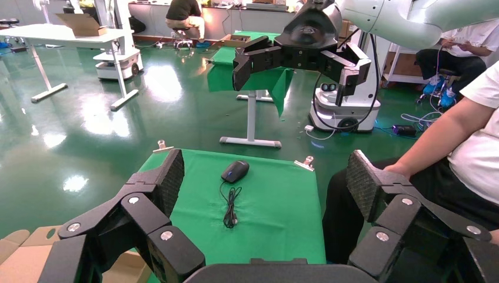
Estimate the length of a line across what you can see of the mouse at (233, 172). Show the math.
Real span ≈ 9.0 cm
Endpoints: (225, 181), (245, 161)
Span in pixels = √((245 − 225)² + (181 − 161)²) = 28 px
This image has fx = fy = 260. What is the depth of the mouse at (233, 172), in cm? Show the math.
Distance = focal length × real span ÷ span in pixels = 260 × 9.0 ÷ 28 = 83.6 cm
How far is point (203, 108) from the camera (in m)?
2.44
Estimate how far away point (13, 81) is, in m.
2.68
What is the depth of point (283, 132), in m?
2.13
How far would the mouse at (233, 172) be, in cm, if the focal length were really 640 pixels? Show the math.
Distance = focal length × real span ÷ span in pixels = 640 × 9.0 ÷ 28 = 205.7 cm
